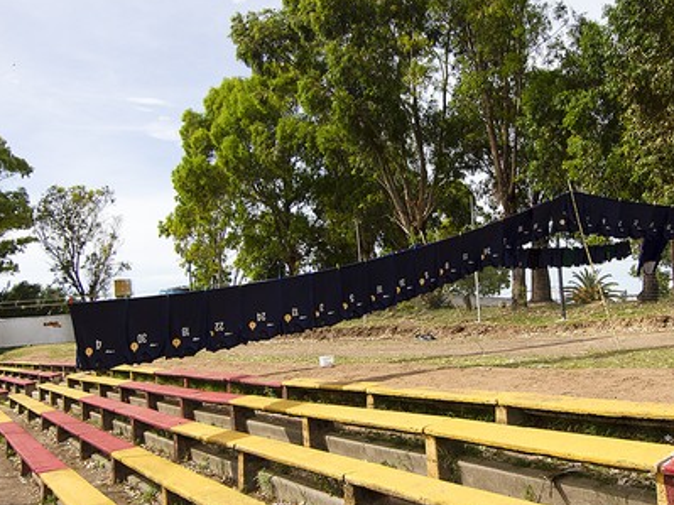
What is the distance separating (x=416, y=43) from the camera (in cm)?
1879

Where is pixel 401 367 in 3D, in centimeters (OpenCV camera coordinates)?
(88, 156, 843)

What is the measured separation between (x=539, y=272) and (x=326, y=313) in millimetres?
14704

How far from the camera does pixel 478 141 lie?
70.1ft

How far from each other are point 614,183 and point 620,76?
2.96 metres

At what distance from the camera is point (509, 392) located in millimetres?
4755

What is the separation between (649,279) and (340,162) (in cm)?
1202

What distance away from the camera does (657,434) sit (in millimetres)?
3650

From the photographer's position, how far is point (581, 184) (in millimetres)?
16930

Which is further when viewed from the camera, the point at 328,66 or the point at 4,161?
the point at 4,161

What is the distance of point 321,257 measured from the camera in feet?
109

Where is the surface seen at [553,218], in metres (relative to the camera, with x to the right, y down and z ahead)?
(3.52, -0.55, 9.87)

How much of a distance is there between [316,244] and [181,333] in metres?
24.3

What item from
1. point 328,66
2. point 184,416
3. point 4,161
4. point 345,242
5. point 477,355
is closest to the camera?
point 184,416

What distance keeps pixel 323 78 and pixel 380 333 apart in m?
8.66

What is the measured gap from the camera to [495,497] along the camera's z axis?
3.02 metres

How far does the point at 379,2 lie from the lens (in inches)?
734

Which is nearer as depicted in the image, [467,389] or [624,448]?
[624,448]

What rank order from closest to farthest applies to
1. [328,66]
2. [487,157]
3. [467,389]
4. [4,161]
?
1. [467,389]
2. [328,66]
3. [487,157]
4. [4,161]

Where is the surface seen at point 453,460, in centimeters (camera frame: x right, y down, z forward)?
(77, 137, 403)

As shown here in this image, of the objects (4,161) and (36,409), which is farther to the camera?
(4,161)

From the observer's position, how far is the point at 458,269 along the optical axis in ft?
30.2

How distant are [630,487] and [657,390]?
1.79m
